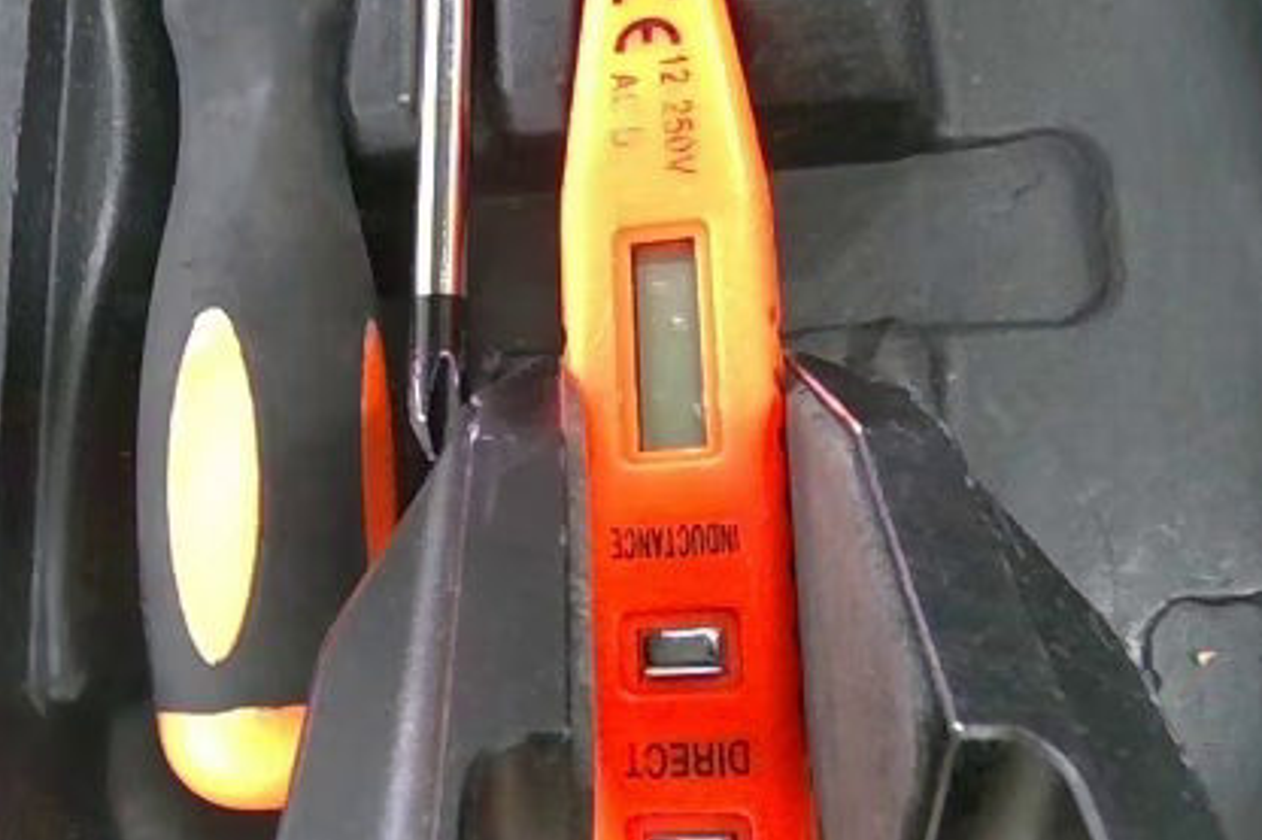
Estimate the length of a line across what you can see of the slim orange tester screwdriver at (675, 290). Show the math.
Actual span ≈ 1.7 cm
Opposite edges: (565, 296), (774, 286)
Apparent span = sqrt((774 - 565)^2 + (296 - 286)^2) = 209 px
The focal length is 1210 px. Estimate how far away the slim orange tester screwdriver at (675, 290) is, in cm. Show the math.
Distance = focal length * actual span / apparent span = 1210 * 1.7 / 209 = 9.8 cm
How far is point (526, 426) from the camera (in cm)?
8.6
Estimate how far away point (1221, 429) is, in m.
0.110
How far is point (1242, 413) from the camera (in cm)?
11.0
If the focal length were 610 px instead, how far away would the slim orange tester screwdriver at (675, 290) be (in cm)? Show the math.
Distance = focal length * actual span / apparent span = 610 * 1.7 / 209 = 5.0 cm
